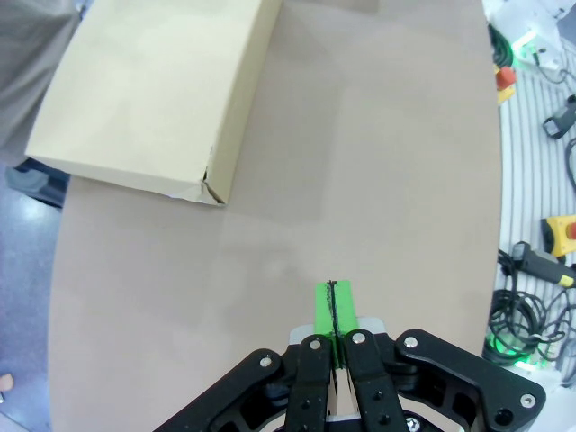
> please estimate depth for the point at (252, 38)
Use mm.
288 mm
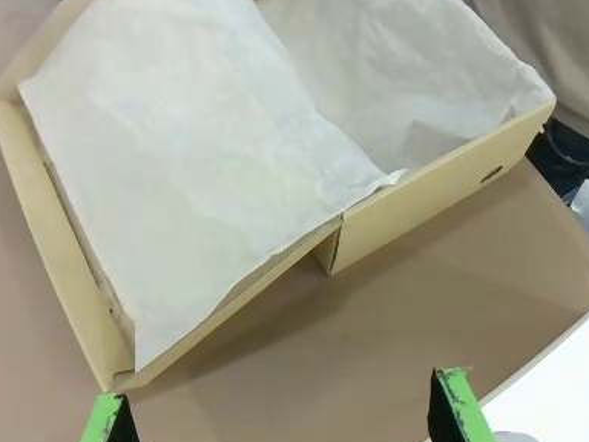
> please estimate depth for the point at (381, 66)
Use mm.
480 mm
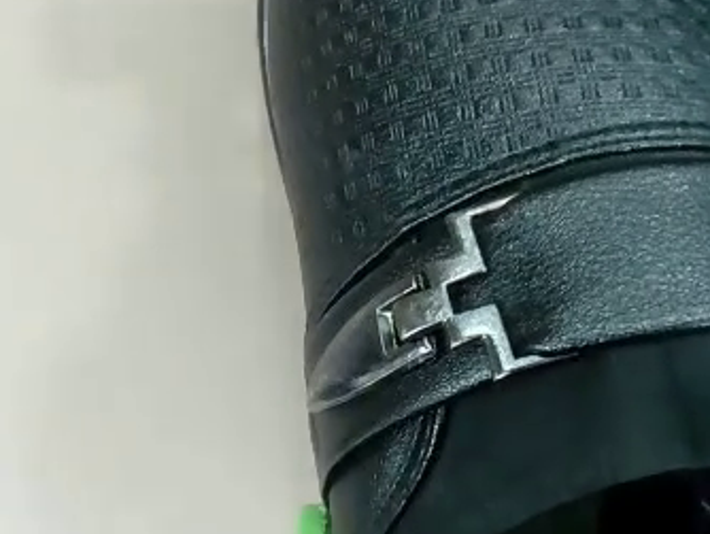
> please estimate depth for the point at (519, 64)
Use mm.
108 mm
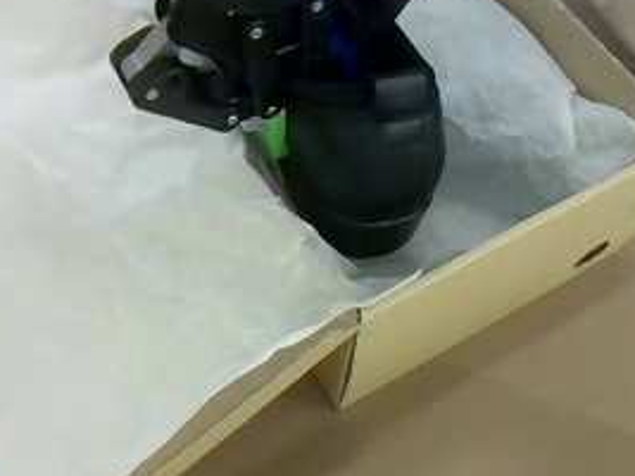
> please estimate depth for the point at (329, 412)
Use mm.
452 mm
